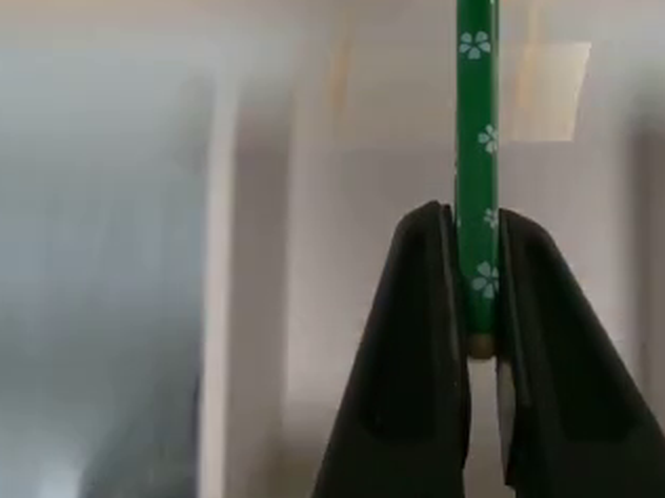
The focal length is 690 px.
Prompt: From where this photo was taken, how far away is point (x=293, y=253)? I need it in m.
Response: It's 0.636 m away.

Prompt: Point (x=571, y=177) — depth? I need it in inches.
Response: About 24.1 in.

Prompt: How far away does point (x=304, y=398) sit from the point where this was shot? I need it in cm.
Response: It's roughly 63.6 cm from the lens.

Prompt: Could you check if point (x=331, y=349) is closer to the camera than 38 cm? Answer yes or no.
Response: no

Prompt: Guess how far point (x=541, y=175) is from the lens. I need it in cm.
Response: Somewhere near 61.9 cm.

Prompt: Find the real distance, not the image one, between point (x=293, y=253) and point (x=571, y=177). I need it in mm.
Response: Around 264 mm, point to point.

